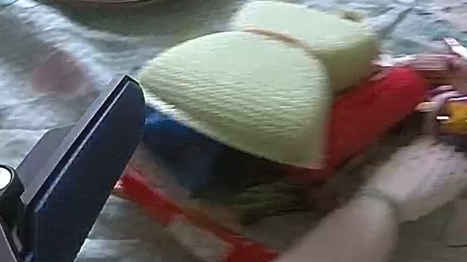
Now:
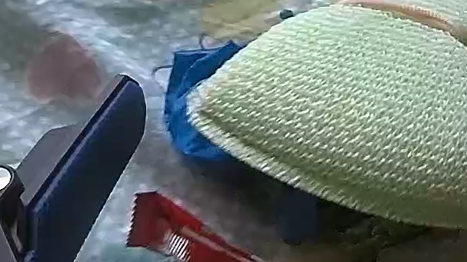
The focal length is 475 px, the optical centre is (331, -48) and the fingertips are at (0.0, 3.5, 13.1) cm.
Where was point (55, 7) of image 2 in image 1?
[57, 32]
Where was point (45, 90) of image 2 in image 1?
[44, 87]
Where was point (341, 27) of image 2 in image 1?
[231, 42]
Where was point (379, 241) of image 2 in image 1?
[264, 208]
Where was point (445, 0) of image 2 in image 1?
[312, 33]
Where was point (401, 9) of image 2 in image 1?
[276, 35]
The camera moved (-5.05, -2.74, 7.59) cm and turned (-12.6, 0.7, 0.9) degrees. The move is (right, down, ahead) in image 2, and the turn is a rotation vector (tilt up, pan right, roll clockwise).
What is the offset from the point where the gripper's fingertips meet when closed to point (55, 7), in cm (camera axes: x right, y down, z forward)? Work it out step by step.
Same point in image 1: (57, 32)
Lens distortion: too large to triangulate
Estimated depth ≈ 17.4 cm
Right of the camera ≈ -11.6 cm
Down from the camera ≈ 2.3 cm
From the fingertips = (right, down, depth) - fingertips = (-11.6, 2.3, 17.4) - (0.0, 3.5, 13.1) = (-11.6, -1.2, 4.3) cm
Between the fingers? no
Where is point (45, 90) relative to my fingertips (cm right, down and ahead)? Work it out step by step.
Same point in image 1: (44, 87)
Lens distortion: too large to triangulate
Estimated depth ≈ 15.9 cm
Right of the camera ≈ -11.5 cm
Down from the camera ≈ 5.5 cm
From the fingertips = (right, down, depth) - fingertips = (-11.5, 5.5, 15.9) - (0.0, 3.5, 13.1) = (-11.5, 2.0, 2.8) cm
Between the fingers? no
